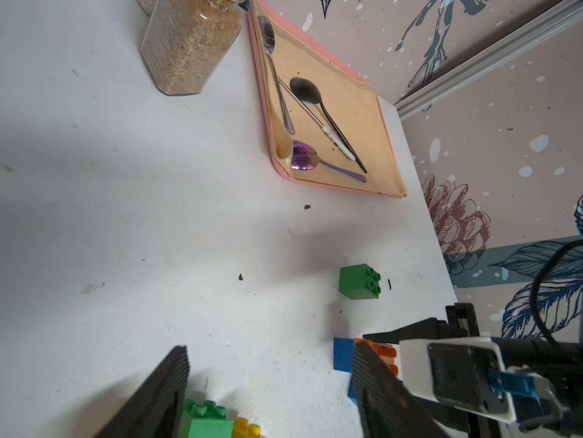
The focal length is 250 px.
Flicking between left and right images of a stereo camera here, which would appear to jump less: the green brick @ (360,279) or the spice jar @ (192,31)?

the green brick

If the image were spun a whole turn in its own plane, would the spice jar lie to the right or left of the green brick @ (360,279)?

left

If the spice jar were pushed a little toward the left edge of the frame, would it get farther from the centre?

yes

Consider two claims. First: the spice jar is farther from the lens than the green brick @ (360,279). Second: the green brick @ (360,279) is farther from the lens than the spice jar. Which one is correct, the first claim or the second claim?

the second claim

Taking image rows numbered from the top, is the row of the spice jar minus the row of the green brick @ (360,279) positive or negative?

negative

